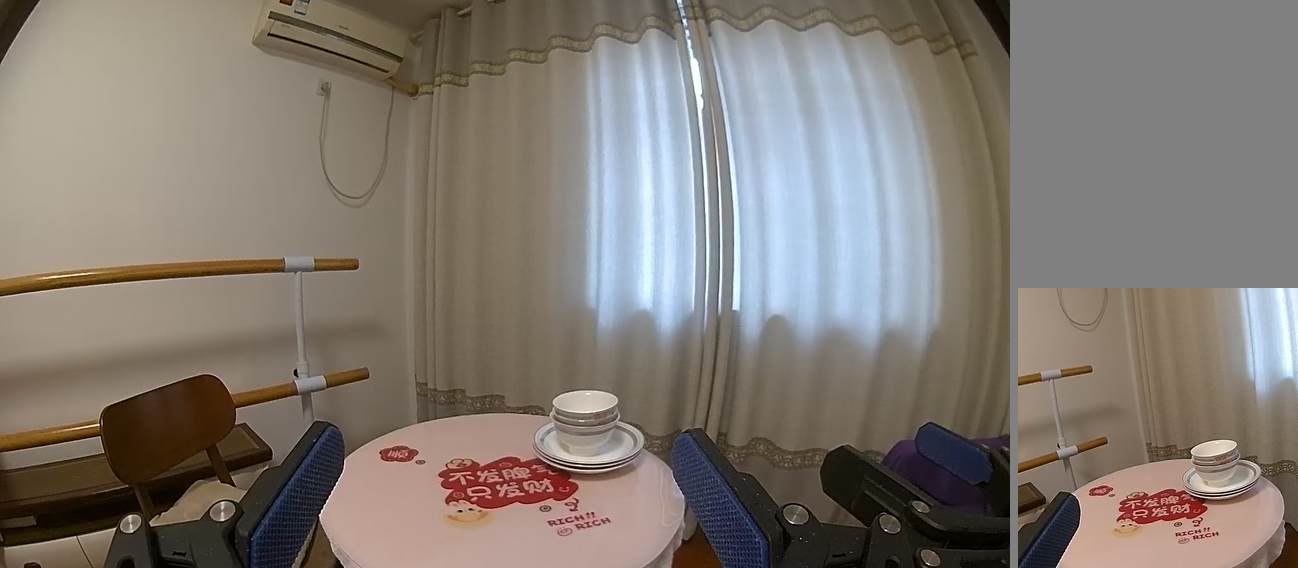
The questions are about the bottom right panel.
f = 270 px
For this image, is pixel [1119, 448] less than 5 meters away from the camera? yes
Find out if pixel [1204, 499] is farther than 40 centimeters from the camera yes
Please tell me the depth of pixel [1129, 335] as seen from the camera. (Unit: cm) Close to 218.6 centimeters.
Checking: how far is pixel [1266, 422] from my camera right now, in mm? Looks like 1386 millimeters.
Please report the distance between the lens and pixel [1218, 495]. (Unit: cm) 63.2 centimeters or so.
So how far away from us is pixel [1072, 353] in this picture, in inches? About 77.7 inches.
